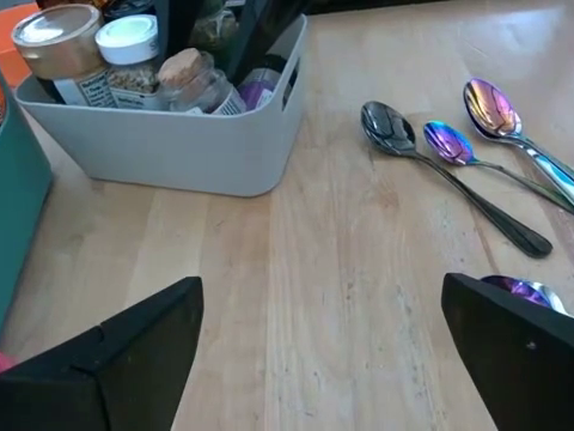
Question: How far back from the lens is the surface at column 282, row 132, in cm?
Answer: Depth: 27.6 cm.

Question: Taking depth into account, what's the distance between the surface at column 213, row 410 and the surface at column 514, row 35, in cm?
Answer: Looks like 44.1 cm.

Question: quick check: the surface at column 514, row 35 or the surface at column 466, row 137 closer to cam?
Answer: The surface at column 466, row 137 sits closer.

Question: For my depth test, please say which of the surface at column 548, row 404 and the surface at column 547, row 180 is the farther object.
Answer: That would be the surface at column 547, row 180.

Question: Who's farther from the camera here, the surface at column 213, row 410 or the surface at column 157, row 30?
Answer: The more distant is the surface at column 157, row 30.

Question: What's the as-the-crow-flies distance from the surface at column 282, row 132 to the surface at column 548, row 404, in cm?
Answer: 23.2 cm or so.

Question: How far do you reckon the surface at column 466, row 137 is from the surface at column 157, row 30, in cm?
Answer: Close to 24.3 cm.

